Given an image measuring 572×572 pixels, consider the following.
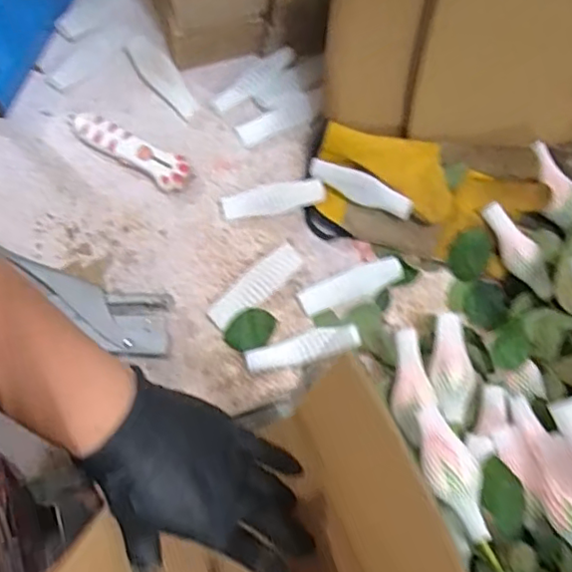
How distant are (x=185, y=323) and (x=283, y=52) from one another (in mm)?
273

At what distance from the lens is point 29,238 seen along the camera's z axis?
0.504 meters

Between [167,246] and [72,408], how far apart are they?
22.9 centimetres

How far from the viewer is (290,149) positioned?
21.79 inches

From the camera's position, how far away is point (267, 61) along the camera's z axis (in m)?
0.570

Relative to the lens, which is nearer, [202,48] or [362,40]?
[362,40]

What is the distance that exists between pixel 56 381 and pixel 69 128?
307mm

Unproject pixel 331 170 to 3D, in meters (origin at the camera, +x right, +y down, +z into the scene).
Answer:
(0.039, -0.100, 0.526)

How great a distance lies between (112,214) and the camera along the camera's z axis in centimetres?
51.6

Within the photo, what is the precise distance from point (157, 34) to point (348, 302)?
0.319m

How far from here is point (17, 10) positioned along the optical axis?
55.4 centimetres

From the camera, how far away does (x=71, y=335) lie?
1.038ft

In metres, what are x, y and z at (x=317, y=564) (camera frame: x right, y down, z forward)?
(0.021, 0.189, 0.411)

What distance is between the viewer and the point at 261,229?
53.0 cm

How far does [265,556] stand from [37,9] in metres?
0.505

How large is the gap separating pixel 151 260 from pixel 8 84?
210mm

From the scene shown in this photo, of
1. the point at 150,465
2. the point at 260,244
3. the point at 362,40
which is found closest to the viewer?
the point at 150,465

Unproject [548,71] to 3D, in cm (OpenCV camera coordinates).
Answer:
(23.4, -19.2, 54.2)

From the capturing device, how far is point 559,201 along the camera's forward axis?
0.505 meters

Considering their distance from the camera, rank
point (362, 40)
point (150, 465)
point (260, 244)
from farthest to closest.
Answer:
point (260, 244)
point (362, 40)
point (150, 465)

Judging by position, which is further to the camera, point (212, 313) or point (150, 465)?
point (212, 313)

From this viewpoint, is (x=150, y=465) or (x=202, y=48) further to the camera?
(x=202, y=48)

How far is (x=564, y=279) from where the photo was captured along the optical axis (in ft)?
1.590
